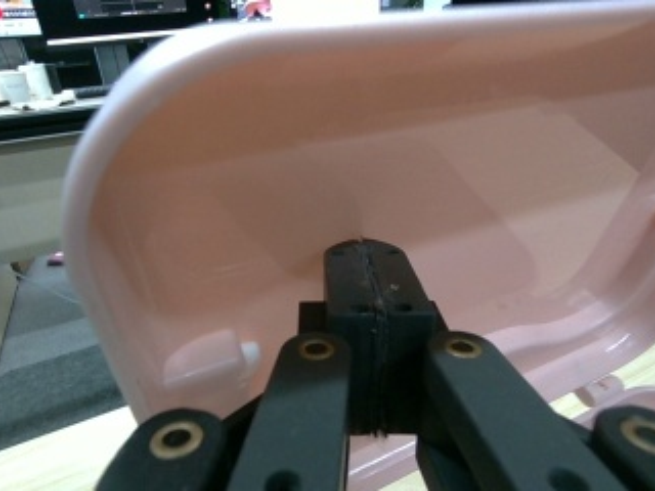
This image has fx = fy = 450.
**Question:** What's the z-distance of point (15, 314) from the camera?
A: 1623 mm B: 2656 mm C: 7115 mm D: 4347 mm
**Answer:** A: 1623 mm

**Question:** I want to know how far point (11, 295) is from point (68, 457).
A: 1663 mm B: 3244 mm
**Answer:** A: 1663 mm

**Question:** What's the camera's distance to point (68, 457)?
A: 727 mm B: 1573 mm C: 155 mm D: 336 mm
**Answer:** D: 336 mm

